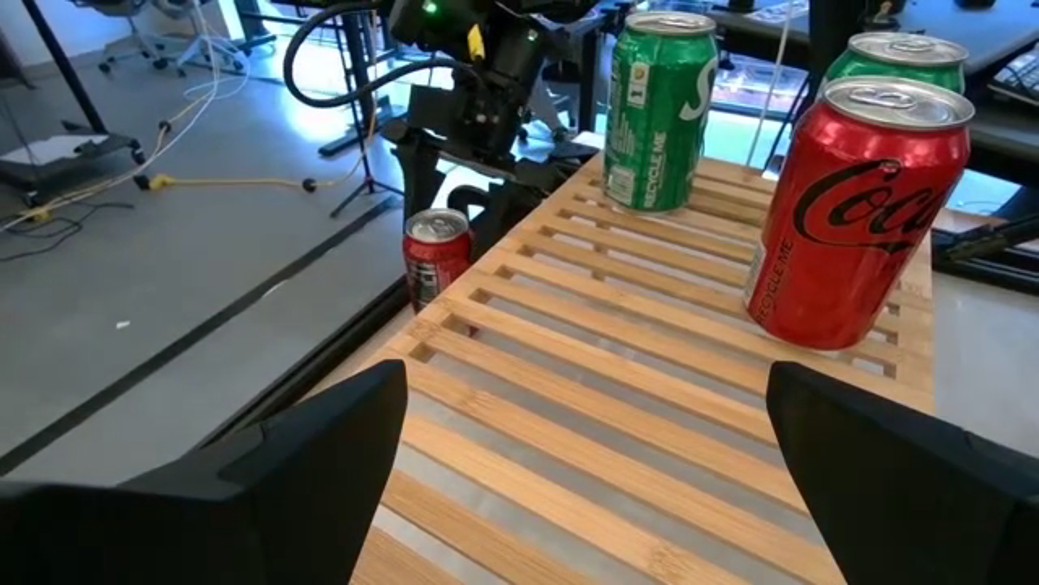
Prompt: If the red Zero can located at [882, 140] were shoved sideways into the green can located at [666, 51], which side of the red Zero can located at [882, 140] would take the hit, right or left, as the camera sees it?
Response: left

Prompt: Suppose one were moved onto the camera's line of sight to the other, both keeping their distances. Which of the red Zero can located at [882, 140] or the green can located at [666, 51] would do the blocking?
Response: the red Zero can

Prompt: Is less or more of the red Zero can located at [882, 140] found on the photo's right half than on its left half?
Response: more

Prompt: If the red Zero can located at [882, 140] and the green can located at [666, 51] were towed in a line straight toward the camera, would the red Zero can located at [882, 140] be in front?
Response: yes

